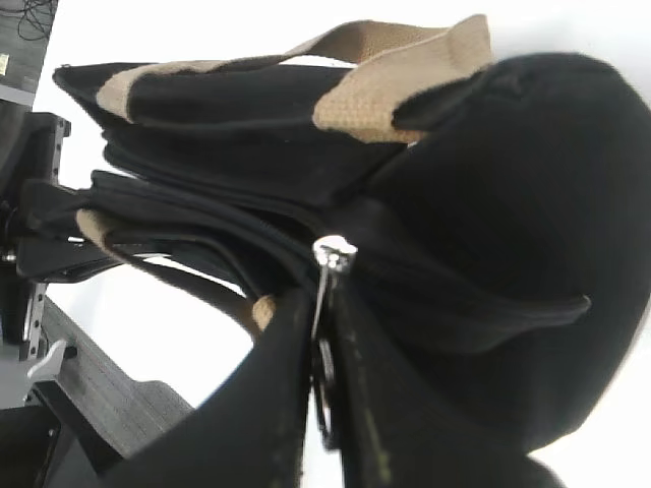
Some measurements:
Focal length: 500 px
[request] How far apart are point column 599, row 437 and point column 414, row 438 in real space, point to point? In inches, please. Just the number.
[reply] 9.5
[request] Please identify which of point column 169, row 39 and point column 414, row 438 is nearest the camera.
[reply] point column 414, row 438
[request] How far is point column 125, row 277 located from point column 45, row 222? In inches, please. Just the number.
[reply] 11.6
[request] Measure point column 169, row 39 to point column 388, row 19, straight line. In inches, please. Just the number.
[reply] 10.2
[request] Can you tell me which is farther away, point column 45, row 222 or point column 388, row 19?
[reply] point column 388, row 19
[request] please estimate depth for point column 125, row 277
In inches, please. Just the number.
[reply] 20.5
[request] What's the difference between how far point column 4, row 33 is and how far point column 599, row 437 is from the camera? In inches, please. Just the number.
[reply] 74.6
